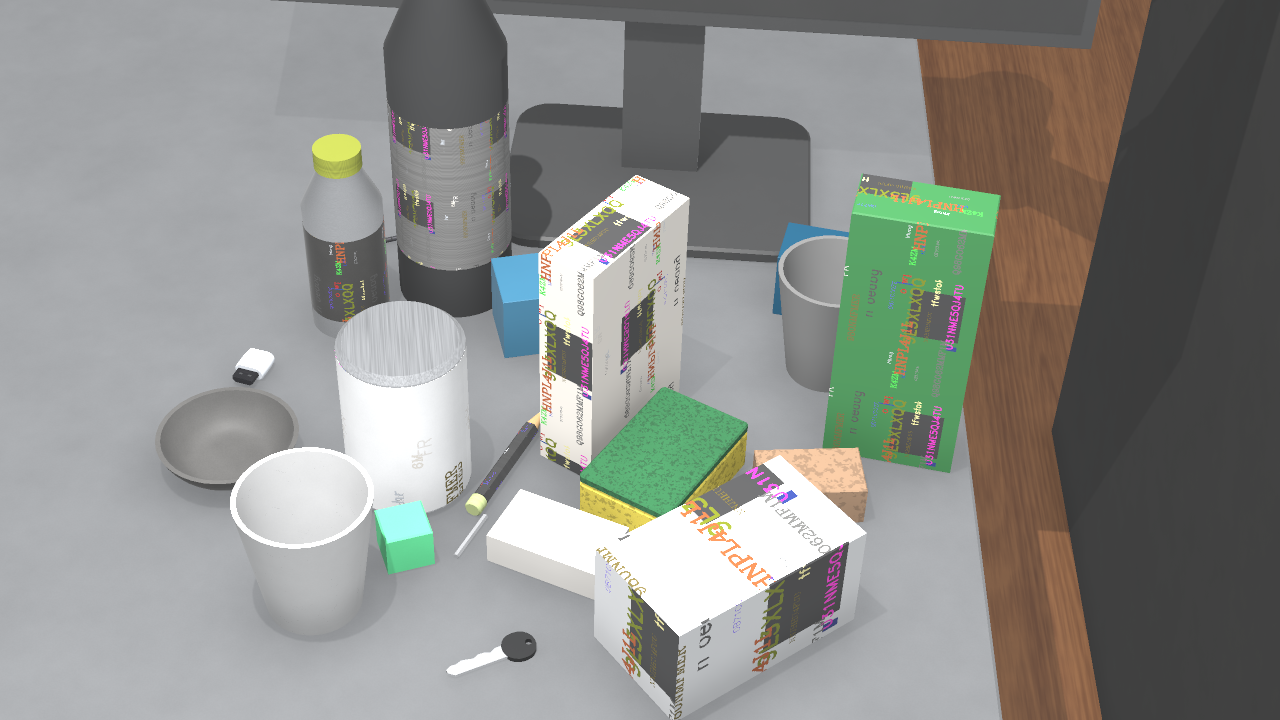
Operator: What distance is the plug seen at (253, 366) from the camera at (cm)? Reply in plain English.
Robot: The plug seen at (253, 366) has a depth from the camera of 120.3 centimeters.
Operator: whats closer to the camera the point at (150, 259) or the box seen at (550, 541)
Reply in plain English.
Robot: The point at (150, 259) and the box seen at (550, 541) differ in depth, and the closer of them is the box seen at (550, 541).
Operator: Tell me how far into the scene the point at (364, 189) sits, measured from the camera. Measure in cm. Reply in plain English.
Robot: The photo places the point at (364, 189) at a depth of 118.3 centimeters.
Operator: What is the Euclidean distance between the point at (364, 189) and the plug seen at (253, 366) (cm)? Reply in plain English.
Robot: The distance separating the point at (364, 189) and the plug seen at (253, 366) is roughly 13.4 centimeters.
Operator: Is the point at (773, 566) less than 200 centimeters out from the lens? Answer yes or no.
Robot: yes
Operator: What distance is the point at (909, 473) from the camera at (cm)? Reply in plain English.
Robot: The point at (909, 473) appears at a camera distance of 116.0 centimeters.
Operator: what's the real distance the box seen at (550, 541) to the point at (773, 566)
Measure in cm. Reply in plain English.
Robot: The point at (773, 566) lies at a distance from the box seen at (550, 541) of about 14.3 centimeters.
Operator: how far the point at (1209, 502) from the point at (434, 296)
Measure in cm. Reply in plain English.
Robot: Taking depth into account, the point at (1209, 502) and the point at (434, 296) are 71.9 centimeters apart.
